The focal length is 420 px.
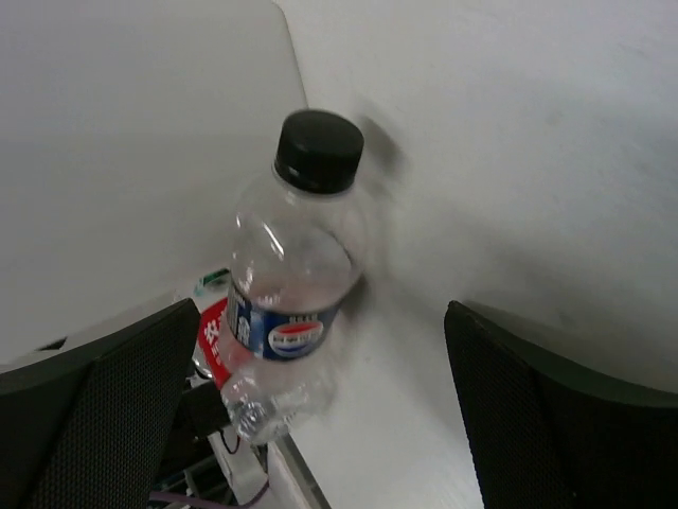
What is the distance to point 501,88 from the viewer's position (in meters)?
0.114

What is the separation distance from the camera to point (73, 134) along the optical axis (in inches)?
5.87

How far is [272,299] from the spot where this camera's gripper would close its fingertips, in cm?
3.4

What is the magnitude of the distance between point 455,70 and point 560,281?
70 mm

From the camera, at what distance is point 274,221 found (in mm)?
162

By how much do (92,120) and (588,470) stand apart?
178 mm

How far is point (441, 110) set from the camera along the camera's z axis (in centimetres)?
13.4

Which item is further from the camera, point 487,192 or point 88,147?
point 88,147

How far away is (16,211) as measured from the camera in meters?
0.148

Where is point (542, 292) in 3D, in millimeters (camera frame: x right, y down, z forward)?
(60, 9, 121)

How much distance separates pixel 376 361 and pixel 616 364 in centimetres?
12.3

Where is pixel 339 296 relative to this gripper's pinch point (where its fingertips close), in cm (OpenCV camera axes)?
(0.6, -0.1, 3.6)

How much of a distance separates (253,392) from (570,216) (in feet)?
0.630

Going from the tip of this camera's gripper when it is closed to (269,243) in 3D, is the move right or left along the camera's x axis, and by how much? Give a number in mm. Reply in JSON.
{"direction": "left", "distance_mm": 22}

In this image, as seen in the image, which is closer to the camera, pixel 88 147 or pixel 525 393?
pixel 525 393

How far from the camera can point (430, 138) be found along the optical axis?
5.57 inches

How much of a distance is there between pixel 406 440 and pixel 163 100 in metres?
0.195

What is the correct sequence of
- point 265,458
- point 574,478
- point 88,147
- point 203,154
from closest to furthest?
1. point 574,478
2. point 88,147
3. point 203,154
4. point 265,458

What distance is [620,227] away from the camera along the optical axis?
0.098m

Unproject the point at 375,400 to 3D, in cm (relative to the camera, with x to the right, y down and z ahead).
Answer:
(2.0, 7.7, 22.9)

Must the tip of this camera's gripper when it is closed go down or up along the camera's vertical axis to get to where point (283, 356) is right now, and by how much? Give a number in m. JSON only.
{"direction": "down", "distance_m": 0.030}

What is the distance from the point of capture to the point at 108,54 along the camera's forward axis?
0.152 meters

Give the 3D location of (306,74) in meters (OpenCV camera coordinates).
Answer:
(-0.015, -0.088, 0.196)

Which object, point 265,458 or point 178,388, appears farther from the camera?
point 265,458

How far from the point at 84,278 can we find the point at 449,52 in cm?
17.0

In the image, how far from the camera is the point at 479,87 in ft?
0.393

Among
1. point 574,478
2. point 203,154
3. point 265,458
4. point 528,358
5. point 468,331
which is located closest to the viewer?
point 574,478
